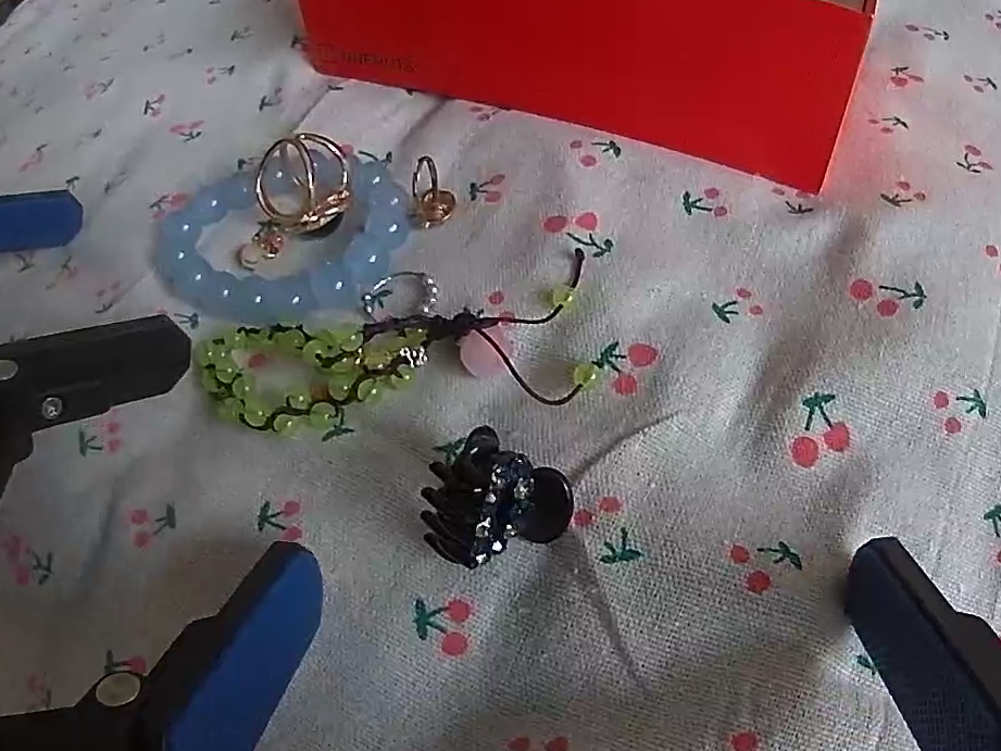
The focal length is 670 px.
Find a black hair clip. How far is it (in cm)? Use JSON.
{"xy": [489, 495], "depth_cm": 11.2}
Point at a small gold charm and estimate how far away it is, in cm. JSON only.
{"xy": [435, 204], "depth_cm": 17.8}
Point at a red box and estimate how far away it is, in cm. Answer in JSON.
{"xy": [737, 73], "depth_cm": 15.5}
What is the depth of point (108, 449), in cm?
12.9
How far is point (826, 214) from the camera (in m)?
0.167
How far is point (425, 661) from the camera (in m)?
0.107
